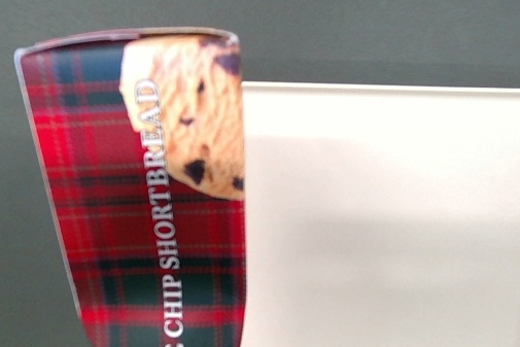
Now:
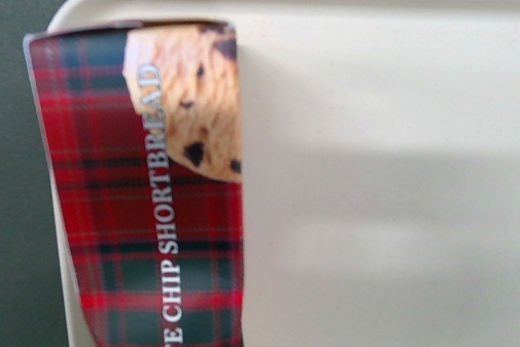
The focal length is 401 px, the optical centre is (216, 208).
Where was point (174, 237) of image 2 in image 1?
moved
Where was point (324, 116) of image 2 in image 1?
[253, 143]
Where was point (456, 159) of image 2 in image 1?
[324, 164]
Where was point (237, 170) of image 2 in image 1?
moved
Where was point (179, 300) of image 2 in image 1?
moved
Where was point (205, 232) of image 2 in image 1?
moved
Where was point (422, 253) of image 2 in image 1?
[313, 218]
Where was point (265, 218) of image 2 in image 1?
hidden
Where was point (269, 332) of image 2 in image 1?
hidden
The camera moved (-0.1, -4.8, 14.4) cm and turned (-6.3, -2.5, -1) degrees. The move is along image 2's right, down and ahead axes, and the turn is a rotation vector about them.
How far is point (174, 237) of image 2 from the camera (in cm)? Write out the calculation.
In image 1: it moved, so can't triangulate
Estimated depth ≈ 8.2 cm
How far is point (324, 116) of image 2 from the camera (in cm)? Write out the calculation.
In image 1: (253, 143)
Lens distortion: small
Without the rotation = (253, 143) rotated by (6.3, 2.5, 1) degrees = (273, 97)
Parallax in x = 273 - 324 = -51 px
Pixels from centre = 273 - 216 = 57 px
Depth = (focal length * move right - pixels from centre * move ahead) / parallax = (401 * (-0.1) - 57 * 14.4) / (-51) = (-40.1 - 820.8) / (-51) = -860.9 / (-51) = 16.9 cm
